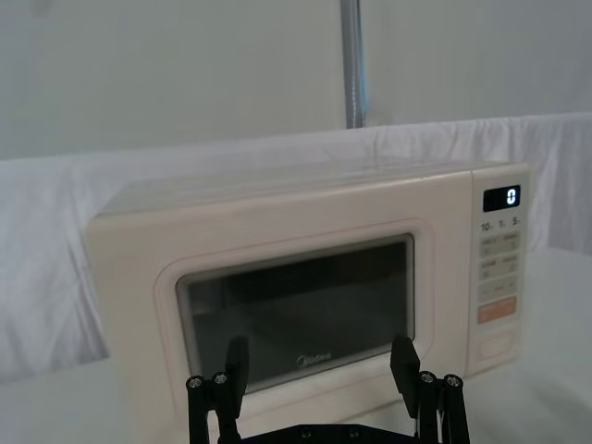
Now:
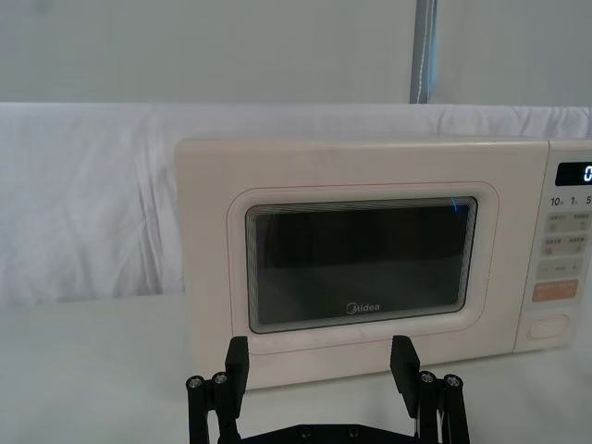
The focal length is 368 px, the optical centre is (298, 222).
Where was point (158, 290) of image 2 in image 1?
[103, 352]
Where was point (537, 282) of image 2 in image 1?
[480, 305]
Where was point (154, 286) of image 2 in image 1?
[99, 348]
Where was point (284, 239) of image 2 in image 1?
[221, 304]
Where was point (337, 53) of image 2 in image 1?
[269, 82]
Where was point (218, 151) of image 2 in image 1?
[136, 226]
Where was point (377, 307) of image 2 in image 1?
[328, 356]
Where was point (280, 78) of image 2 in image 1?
[214, 111]
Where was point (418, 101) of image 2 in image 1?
[354, 122]
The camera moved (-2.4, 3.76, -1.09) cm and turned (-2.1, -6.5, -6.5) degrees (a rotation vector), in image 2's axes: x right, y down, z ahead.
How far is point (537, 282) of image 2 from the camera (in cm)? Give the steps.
In image 1: (480, 305)
Lens distortion: small
Without the rotation = (480, 305) rotated by (2.1, 6.5, 6.5) degrees = (523, 319)
Parallax in y = 319 - 282 = 37 px
Pixels from centre = 319 - 222 = 97 px
Depth = (focal length * move down - pixels from centre * move ahead) / parallax = (368 * 3.76 - 97 * (-1.09)) / 37 = (1383.68 - (-105.73)) / 37 = 1489.41 / 37 = 40.3 cm
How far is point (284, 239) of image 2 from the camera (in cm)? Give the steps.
In image 1: (221, 304)
Lens distortion: small
Without the rotation = (221, 304) rotated by (2.1, 6.5, 6.5) degrees = (256, 282)
Parallax in y = 282 - 239 = 43 px
Pixels from centre = 282 - 222 = 60 px
Depth = (focal length * move down - pixels from centre * move ahead) / parallax = (368 * 3.76 - 60 * (-1.09)) / 43 = (1383.68 - (-65.4)) / 43 = 1449.08 / 43 = 33.7 cm
